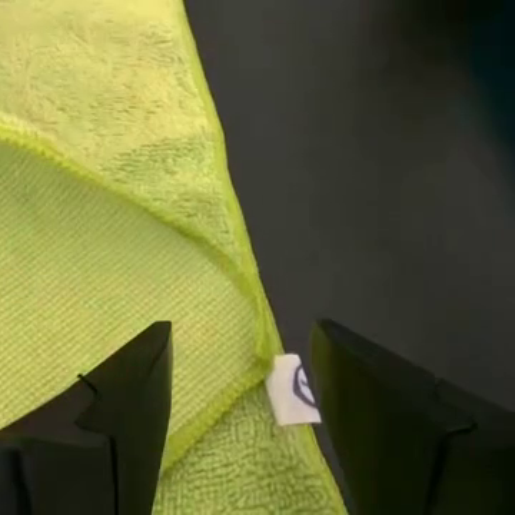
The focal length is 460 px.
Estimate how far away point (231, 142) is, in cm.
19.2
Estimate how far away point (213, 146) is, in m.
0.181
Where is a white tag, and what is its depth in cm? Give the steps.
Position in the image: (289, 392)
Opposite edges: (280, 356), (299, 424)
Apparent size = sqrt((299 - 280)^2 + (424 - 356)^2) = 71 px
Actual size ≈ 2.1 cm
Depth = focal length * actual size / apparent size = 460 * 2.1 / 71 = 13.6 cm
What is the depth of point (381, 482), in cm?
7.4
